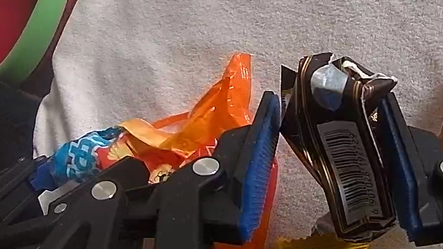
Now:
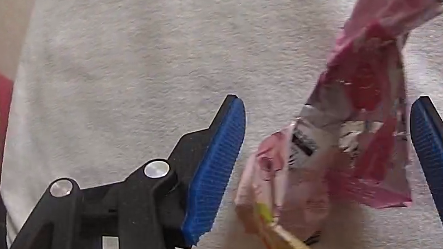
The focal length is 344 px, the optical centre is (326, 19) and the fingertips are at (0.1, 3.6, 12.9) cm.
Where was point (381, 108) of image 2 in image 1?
out of view
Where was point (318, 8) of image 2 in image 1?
out of view
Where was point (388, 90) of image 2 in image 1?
out of view
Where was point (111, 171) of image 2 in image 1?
[237, 51]
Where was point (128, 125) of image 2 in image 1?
[281, 2]
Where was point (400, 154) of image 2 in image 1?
out of view
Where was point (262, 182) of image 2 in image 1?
out of view
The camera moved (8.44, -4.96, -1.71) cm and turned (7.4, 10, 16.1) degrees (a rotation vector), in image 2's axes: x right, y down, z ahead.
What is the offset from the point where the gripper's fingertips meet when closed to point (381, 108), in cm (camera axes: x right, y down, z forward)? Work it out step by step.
In image 1: out of view, so can't triangulate
Depth ≈ 14.6 cm
Right of the camera = (x - centre x) × depth / focal length = (381 - 326) × 14.6 / 344 = 2.3 cm
Down from the camera = (y - centre y) × depth / focal length = (108 - 19) × 14.6 / 344 = 3.8 cm
Offset = (right, down, depth) - fingertips = (2.3, 3.8, 14.6) - (0.1, 3.6, 12.9) = (2.2, 0.2, 1.7) cm
Between the fingers? no
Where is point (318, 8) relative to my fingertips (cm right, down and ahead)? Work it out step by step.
In image 1: out of view, so can't triangulate
Depth ≈ 21.3 cm
Right of the camera = (x - centre x) × depth / focal length = (318 - 326) × 21.3 / 344 = -0.5 cm
Down from the camera = (y - centre y) × depth / focal length = (8 - 19) × 21.3 / 344 = -0.7 cm
Offset = (right, down, depth) - fingertips = (-0.5, -0.7, 21.3) - (0.1, 3.6, 12.9) = (-0.6, -4.3, 8.4) cm
Between the fingers? no
